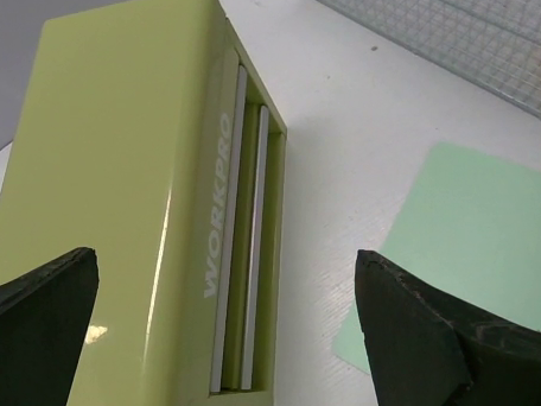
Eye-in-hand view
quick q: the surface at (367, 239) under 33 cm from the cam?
No.
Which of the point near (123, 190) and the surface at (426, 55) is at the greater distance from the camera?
The surface at (426, 55).
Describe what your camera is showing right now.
A glossy yellow-green WORKPRO case stands on a white surface between two dark gripper fingers, with a flat pale green piece to its right and a grey mesh-like object at the top right.
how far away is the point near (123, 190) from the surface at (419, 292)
Around 20.7 cm.
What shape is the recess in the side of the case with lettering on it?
It is a long, narrow rectangle.
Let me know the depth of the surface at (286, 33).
Around 53.8 cm.
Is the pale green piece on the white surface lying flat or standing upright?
Lying flat
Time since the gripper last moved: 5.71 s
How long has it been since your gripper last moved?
5.71 s
